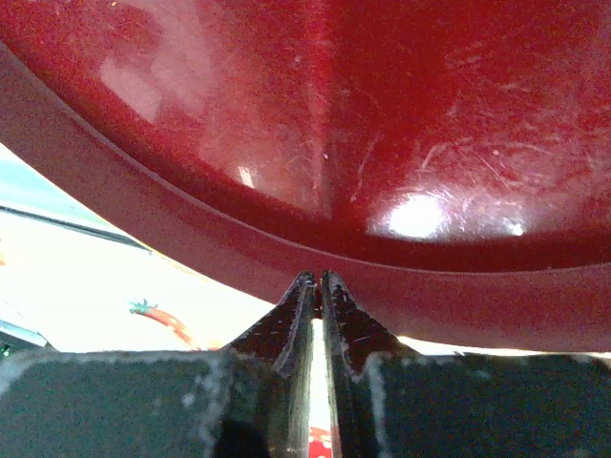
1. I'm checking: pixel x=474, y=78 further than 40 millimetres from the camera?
Yes
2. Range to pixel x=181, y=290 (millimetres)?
237
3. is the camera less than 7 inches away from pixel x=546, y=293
Yes
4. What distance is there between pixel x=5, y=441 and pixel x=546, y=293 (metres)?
0.132
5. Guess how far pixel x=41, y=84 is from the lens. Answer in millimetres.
150
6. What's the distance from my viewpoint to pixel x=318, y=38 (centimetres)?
10.4
